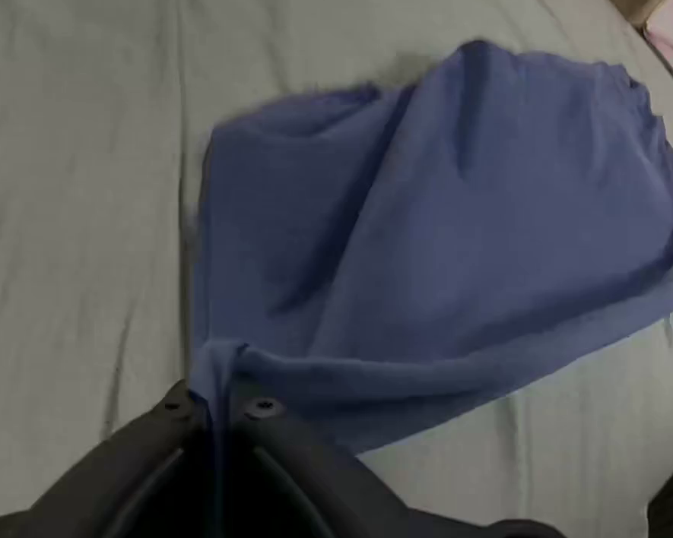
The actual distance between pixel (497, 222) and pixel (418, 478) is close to 15.9 cm.
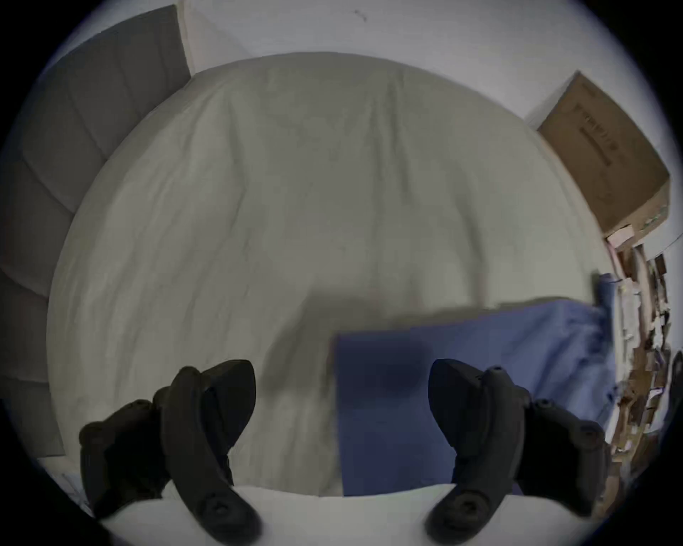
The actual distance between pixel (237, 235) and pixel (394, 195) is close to 13.2 cm.
